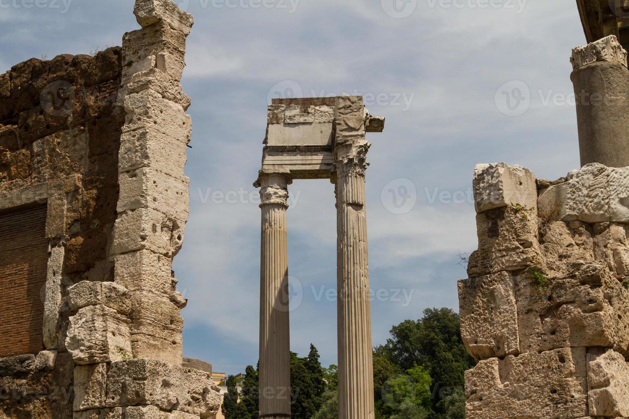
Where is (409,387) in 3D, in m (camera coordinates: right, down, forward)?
(4.72, 8.87, 43.22)

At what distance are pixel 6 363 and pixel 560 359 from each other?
225 inches

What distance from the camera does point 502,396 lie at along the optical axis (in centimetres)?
686

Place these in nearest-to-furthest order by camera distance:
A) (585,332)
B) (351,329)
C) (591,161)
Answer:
(585,332), (591,161), (351,329)

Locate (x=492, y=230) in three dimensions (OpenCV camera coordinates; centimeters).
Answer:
(151, 18, 733)

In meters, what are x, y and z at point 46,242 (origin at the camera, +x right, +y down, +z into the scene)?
(-2.98, 0.36, 9.64)

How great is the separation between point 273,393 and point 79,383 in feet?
38.8

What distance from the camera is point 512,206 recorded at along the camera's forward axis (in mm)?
7305

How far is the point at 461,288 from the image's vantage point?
289 inches

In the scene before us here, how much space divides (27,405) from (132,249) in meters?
1.94

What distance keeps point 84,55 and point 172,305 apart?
328 centimetres

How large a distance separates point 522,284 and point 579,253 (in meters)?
0.72

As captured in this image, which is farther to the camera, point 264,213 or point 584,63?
point 264,213

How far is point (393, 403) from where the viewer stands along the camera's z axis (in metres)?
42.5

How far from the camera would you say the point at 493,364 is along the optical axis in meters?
6.98

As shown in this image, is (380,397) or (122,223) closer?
(122,223)

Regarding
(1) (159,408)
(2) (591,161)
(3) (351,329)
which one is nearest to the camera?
(1) (159,408)

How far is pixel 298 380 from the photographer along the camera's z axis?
3991 centimetres

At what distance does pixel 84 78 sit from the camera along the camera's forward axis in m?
10.1

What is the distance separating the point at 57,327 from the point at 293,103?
1441cm

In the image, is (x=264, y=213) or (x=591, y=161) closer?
(x=591, y=161)

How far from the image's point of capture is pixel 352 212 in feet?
66.4

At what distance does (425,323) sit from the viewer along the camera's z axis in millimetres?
50406
